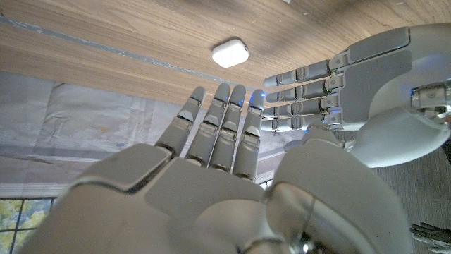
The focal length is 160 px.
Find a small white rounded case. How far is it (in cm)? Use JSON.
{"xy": [230, 52], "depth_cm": 25.3}
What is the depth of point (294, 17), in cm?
20.6
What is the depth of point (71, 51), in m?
0.304
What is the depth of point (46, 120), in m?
0.426
